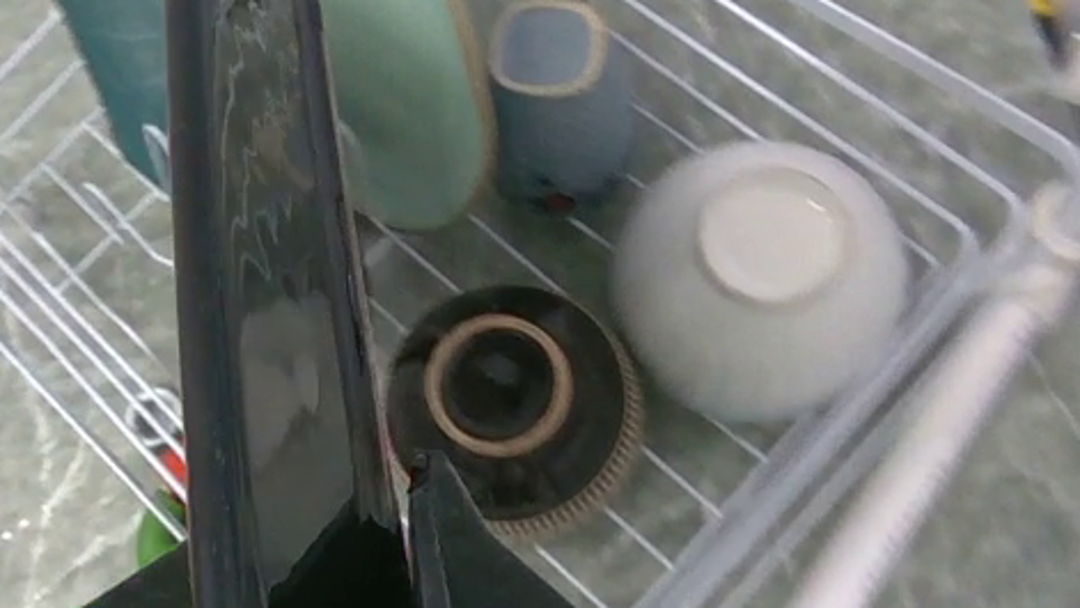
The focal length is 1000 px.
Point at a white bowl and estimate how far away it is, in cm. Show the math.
Position in the image: (760, 269)
Edges: (646, 371), (868, 186)
Apparent span = √((868 - 646)² + (371 - 186)²) = 289 px
Physical span ≈ 10.7 cm
Distance from the camera = focal length × physical span / apparent span = 1000 × 10.7 / 289 = 37.0 cm
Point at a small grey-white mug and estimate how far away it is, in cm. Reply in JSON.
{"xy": [558, 63], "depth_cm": 37.6}
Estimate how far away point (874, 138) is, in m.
0.460
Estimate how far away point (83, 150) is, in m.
0.544
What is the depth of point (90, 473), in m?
0.492
